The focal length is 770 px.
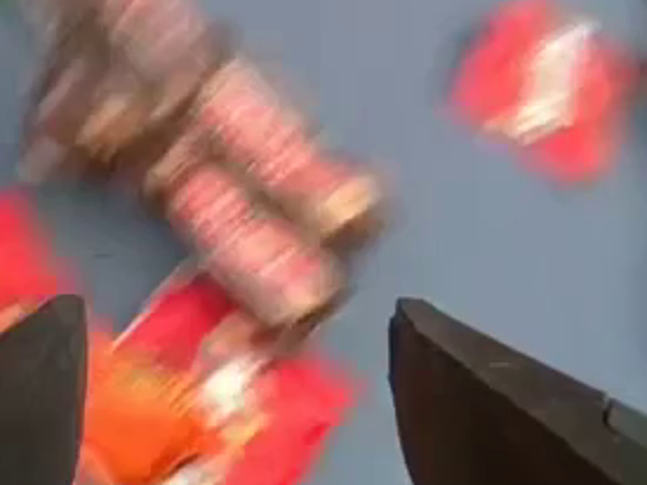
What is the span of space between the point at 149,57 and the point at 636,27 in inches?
11.40

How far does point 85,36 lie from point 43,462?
0.681ft

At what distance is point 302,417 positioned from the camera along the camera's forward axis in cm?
25.4

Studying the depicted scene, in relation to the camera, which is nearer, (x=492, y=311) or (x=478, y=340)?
(x=478, y=340)

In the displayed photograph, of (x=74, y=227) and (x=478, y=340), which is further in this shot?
(x=74, y=227)

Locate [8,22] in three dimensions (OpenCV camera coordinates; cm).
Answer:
(-11.7, -8.2, 26.4)

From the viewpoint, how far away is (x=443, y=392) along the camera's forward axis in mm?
93

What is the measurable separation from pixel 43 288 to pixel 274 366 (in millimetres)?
79

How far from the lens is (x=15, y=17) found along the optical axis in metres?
0.266

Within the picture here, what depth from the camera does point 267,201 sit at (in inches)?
10.17

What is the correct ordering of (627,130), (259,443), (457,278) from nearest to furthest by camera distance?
(259,443) < (457,278) < (627,130)

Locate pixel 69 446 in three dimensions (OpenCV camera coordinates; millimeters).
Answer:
(-30, 24, 87)

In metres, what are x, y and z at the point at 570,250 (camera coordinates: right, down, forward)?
(0.102, 0.003, 0.349)

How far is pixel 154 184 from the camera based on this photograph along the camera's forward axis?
0.242 meters

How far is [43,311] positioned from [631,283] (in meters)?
0.311

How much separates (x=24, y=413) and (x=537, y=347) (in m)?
0.276

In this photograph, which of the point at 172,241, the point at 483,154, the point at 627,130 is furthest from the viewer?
the point at 627,130

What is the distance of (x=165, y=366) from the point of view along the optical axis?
235 mm

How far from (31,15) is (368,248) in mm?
156

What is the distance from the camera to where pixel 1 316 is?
0.217 meters

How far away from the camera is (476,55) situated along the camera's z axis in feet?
1.222

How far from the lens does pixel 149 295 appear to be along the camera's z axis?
0.824ft
